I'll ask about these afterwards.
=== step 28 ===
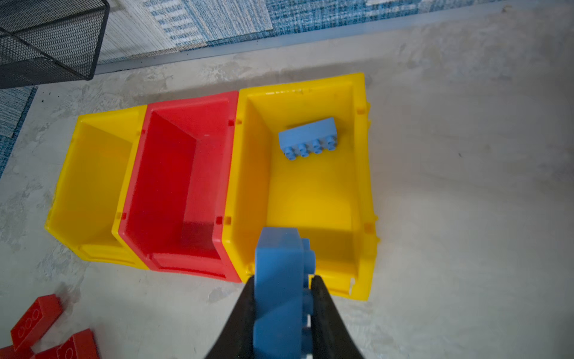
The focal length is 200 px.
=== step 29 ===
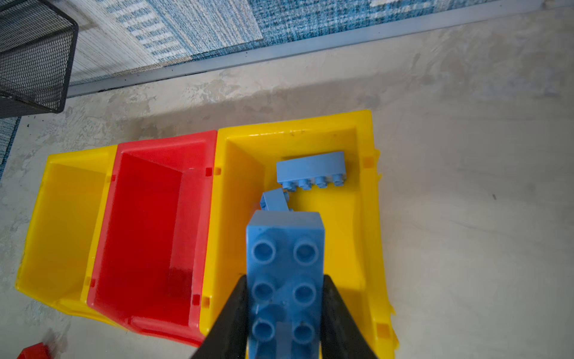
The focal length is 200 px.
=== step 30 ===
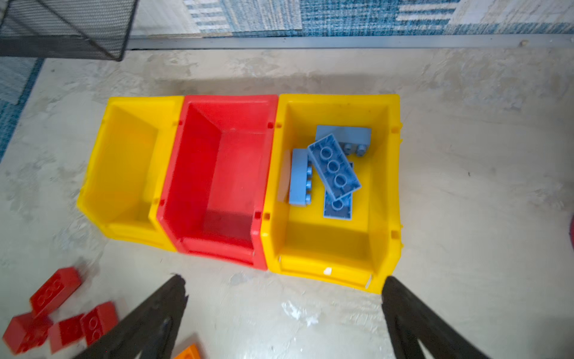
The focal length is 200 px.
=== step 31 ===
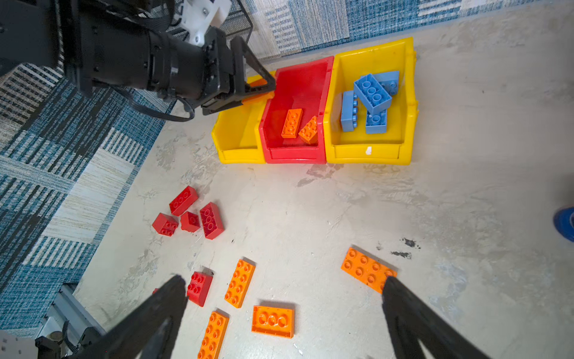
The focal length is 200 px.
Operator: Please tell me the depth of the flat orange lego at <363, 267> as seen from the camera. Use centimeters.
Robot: Roughly 27.3 cm.
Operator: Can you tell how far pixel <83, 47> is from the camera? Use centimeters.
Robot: Roughly 15.8 cm.
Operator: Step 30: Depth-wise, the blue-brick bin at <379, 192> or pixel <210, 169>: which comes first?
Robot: The blue-brick bin at <379, 192>.
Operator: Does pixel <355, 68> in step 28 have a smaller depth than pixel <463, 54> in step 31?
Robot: Yes.
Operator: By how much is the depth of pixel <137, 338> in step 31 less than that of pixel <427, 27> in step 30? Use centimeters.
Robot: 22.9 cm.
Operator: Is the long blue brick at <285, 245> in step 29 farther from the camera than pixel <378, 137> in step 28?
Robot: No.
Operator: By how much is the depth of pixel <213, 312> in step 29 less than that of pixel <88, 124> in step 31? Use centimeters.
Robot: 44.5 cm.
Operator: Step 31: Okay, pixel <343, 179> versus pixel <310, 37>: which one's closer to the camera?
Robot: Pixel <343, 179>.
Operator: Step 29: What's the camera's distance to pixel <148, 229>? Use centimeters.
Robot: Roughly 22.3 cm.
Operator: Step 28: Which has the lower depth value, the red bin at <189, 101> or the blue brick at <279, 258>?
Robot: The blue brick.
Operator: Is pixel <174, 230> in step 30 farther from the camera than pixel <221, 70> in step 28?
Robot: No.
